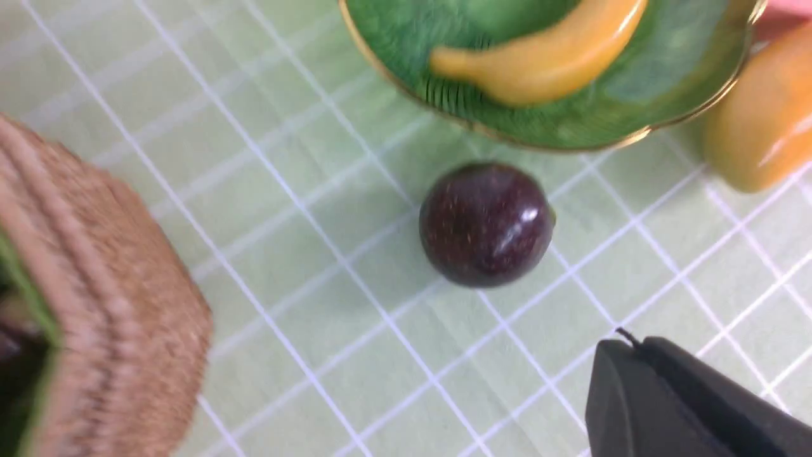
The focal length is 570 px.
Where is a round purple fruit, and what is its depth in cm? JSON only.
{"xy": [485, 221], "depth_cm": 25.5}
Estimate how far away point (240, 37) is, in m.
0.322
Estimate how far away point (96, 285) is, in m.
0.161
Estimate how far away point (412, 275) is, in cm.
30.6
